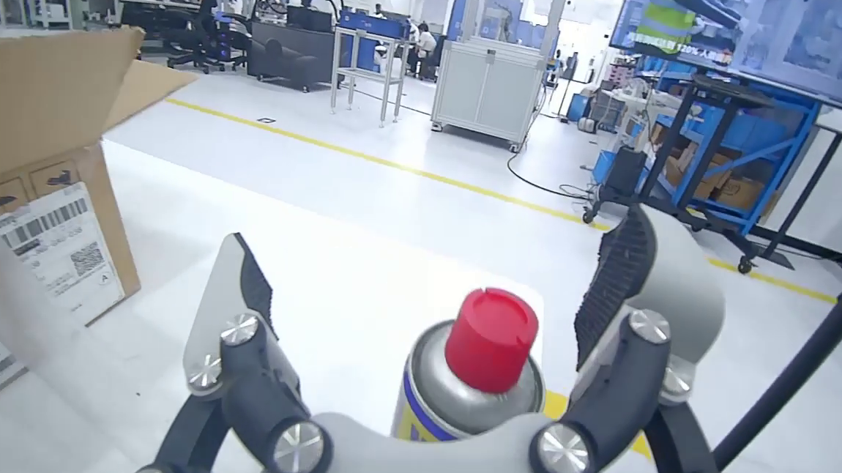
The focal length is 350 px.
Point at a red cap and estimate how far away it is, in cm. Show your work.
Location: (492, 336)
Endpoints: (471, 387), (510, 292)
Size in the image = sqrt((510 - 471)**2 + (387 - 292)**2) = 103 px
Physical size ~ 4.3 cm
Depth = focal length * physical size / size in the image = 350 * 4.3 / 103 = 14.6 cm
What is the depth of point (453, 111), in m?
3.275
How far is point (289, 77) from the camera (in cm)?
389.0
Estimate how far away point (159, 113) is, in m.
2.520
